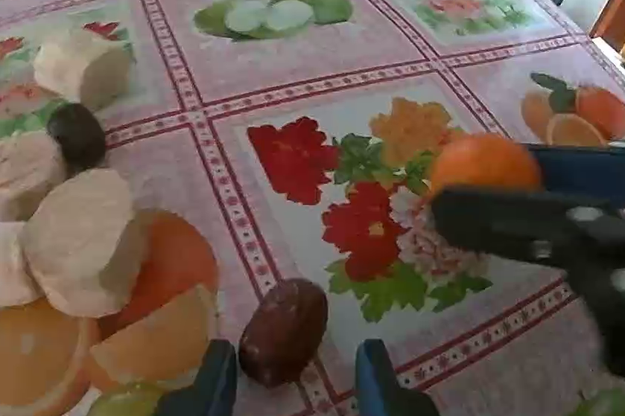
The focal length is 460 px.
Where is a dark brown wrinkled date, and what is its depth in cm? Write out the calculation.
Position in the image: (281, 338)
Edge pixels: (256, 380), (313, 283)
Apparent size = sqrt((313 - 256)^2 + (380 - 283)^2) = 113 px
Physical size: about 3.1 cm
Distance = focal length * physical size / apparent size = 460 * 3.1 / 113 = 12.6 cm
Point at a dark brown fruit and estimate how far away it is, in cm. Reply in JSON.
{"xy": [74, 126], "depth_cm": 14.5}
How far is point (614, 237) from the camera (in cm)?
7.2
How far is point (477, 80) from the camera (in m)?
0.203
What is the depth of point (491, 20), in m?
0.232
